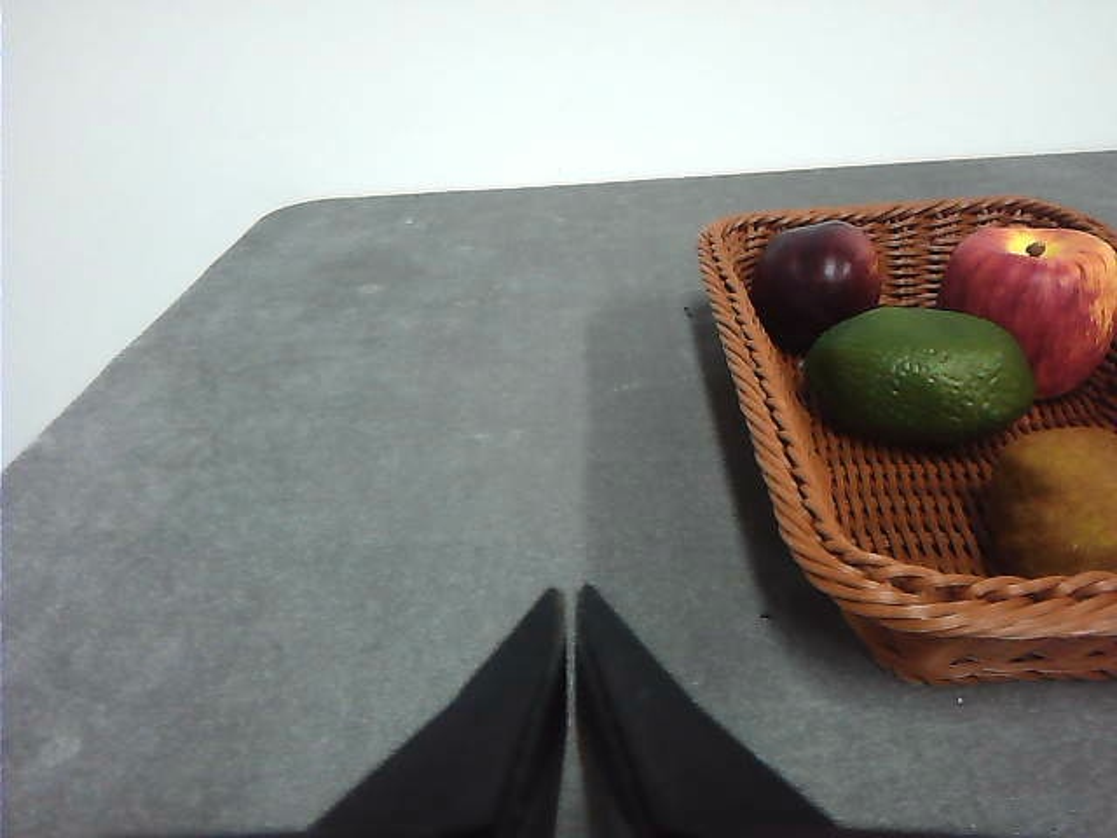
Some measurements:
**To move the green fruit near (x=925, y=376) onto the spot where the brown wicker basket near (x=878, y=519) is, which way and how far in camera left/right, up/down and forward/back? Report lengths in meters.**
Left by 0.019 meters, down by 0.053 meters and back by 0.004 meters.

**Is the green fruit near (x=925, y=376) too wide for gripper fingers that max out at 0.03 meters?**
Yes.

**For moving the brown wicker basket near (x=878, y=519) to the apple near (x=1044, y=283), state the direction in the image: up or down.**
Up.

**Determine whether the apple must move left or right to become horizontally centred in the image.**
Left.

